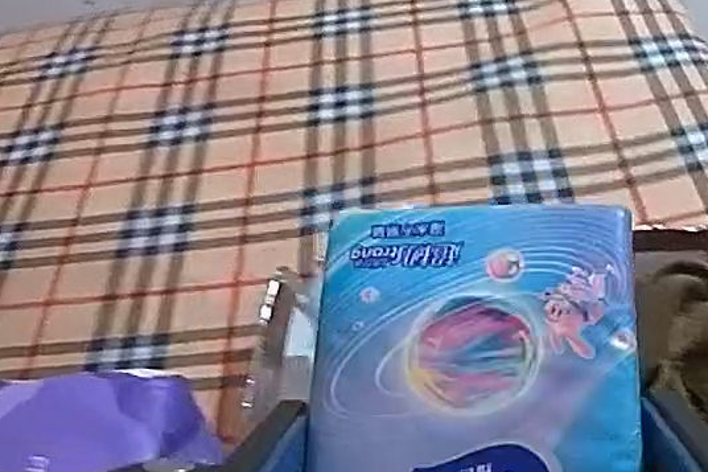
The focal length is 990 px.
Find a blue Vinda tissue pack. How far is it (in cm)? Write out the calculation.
Position in the image: (477, 393)
Opposite edges: (309, 438), (639, 423)
Size in the image = √((639 − 309)² + (438 − 423)²) = 330 px
Real size ≈ 4.4 cm
Distance from the camera = focal length × real size ÷ size in the image = 990 × 4.4 ÷ 330 = 13.2 cm
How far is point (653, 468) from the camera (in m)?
0.123
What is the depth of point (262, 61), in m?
0.600
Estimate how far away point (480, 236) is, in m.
0.146
